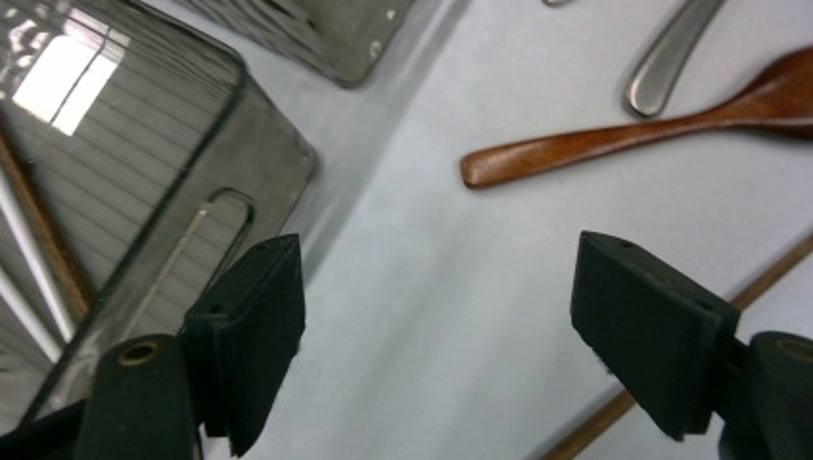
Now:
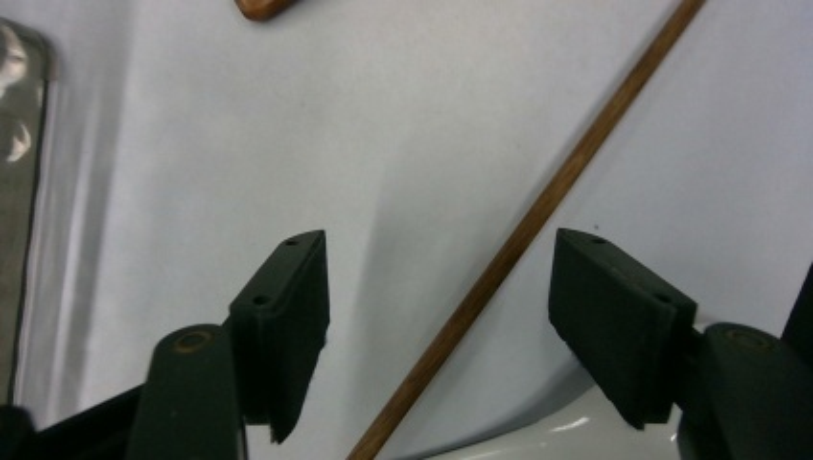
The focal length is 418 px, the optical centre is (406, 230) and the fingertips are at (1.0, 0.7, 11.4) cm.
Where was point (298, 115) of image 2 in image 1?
[479, 259]
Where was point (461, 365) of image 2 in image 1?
out of view
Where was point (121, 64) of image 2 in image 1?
[362, 185]
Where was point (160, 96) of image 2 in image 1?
[381, 214]
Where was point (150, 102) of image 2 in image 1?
[372, 216]
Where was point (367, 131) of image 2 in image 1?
[526, 284]
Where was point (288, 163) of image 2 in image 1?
[461, 290]
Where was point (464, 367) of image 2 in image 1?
out of view
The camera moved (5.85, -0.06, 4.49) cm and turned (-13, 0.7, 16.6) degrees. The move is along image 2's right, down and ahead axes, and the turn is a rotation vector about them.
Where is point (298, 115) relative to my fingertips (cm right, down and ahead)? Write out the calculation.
In image 1: (479, 259)
Lens distortion: small
With the camera's turn undone = (479, 259) rotated by (13, -0.7, -16.6) degrees = (466, 143)
Parallax in x = 466 − 298 = 168 px
Pixels from centre = 466 − 406 = 60 px
Depth = (focal length × move right − pixels from centre × move ahead) / parallax = (418 × 5.85 − 60 × 4.49) / 168 = (2445.3 − 269.4) / 168 = 2175.9 / 168 = 13.0 cm
Right of the camera = (x − centre x) × depth / focal length = (298 − 406) × 13.0 / 418 = -3.4 cm
Down from the camera = (y − centre y) × depth / focal length = (115 − 230) × 13.0 / 418 = -3.6 cm
From the fingertips = (right, down, depth) − fingertips = (-3.4, -3.6, 13.0) − (1.0, 0.7, 11.4) = (-4.4, -4.3, 1.6) cm
Is that point where the fingertips would close? no
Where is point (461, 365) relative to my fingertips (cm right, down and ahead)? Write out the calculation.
In image 1: out of view, so can't triangulate
Depth ≈ 13.2 cm
Right of the camera = (x − centre x) × depth / focal length = (461 − 406) × 13.2 / 418 = 1.7 cm
Down from the camera = (y − centre y) × depth / focal length = (365 − 230) × 13.2 / 418 = 4.3 cm
From the fingertips = (right, down, depth) − fingertips = (1.7, 4.3, 13.2) − (1.0, 0.7, 11.4) = (0.7, 3.6, 1.8) cm
Is that point where the fingertips would close? no
